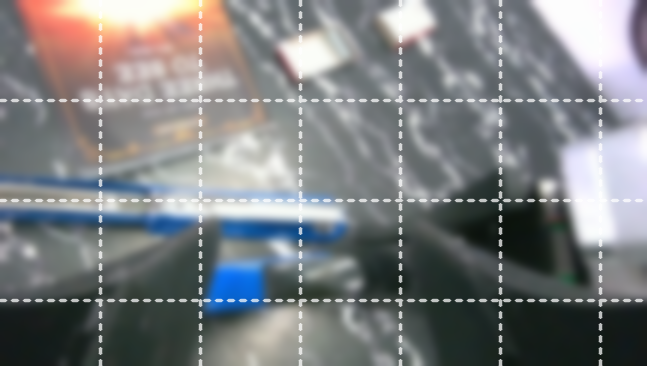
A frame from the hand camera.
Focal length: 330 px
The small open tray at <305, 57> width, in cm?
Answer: 4.2 cm
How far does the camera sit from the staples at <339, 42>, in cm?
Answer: 32.9 cm
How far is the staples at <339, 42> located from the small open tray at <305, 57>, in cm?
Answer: 4.5 cm
